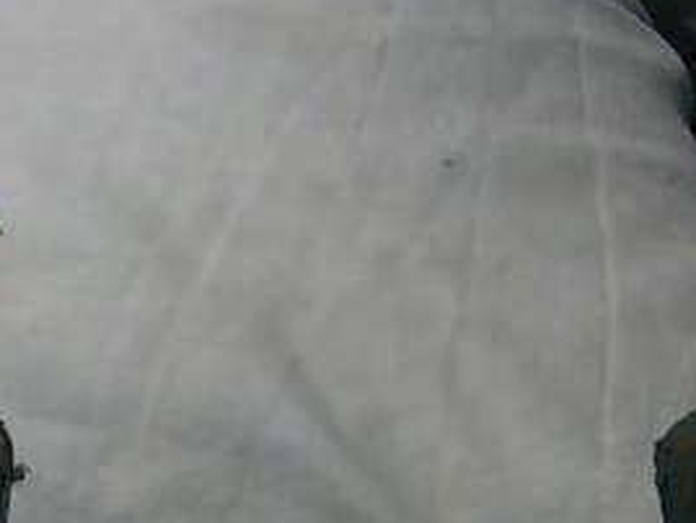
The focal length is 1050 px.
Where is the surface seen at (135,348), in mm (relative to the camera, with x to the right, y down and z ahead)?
(-45, 18, 220)

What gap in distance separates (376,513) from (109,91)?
14.0cm

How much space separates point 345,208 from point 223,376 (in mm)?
58

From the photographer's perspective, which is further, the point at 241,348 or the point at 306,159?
the point at 306,159

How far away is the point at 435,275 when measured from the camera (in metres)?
0.25

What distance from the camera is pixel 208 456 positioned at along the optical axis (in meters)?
0.21

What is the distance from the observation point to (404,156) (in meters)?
0.27

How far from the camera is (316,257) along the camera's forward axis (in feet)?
0.80

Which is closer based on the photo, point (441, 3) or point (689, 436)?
point (689, 436)

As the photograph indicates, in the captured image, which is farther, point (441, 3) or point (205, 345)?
point (441, 3)

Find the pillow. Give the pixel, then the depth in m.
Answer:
(291, 358), 0.223 m

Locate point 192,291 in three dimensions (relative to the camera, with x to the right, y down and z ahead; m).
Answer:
(-0.034, 0.007, 0.231)

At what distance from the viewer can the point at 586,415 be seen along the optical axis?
23.0 cm

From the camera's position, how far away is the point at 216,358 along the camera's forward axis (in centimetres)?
22.0

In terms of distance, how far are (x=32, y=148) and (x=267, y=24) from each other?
8.0 centimetres

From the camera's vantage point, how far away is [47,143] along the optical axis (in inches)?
10.53

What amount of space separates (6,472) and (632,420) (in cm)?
16.4

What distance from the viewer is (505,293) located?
0.25m
